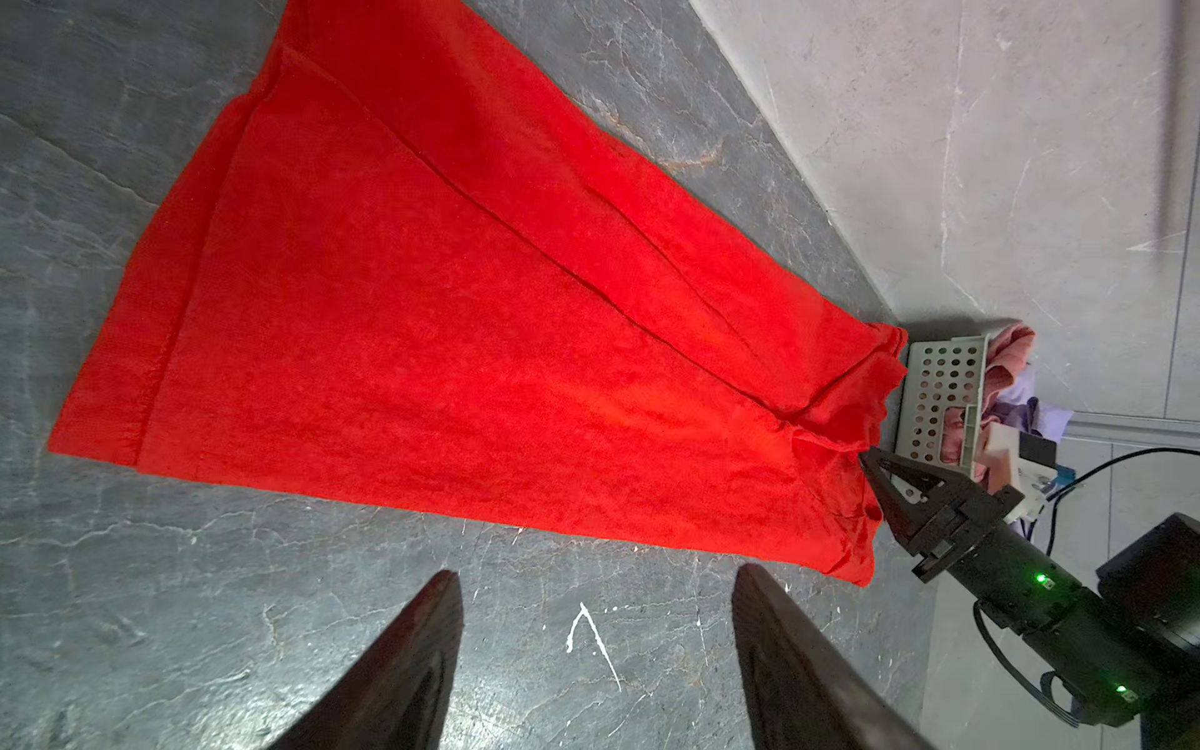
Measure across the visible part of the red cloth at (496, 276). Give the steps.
Real span ≈ 20.7 cm
Edge pixels: (460, 516), (530, 61)
Apparent span = √((530 − 460)² + (516 − 61)²) = 460 px
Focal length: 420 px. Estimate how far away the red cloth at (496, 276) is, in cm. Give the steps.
Depth = focal length × real span ÷ apparent span = 420 × 20.7 ÷ 460 = 18.9 cm
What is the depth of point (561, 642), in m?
0.235
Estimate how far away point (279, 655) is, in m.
0.158
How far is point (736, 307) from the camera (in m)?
0.325
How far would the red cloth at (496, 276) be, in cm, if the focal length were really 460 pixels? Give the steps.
Depth = focal length × real span ÷ apparent span = 460 × 20.7 ÷ 460 = 20.7 cm
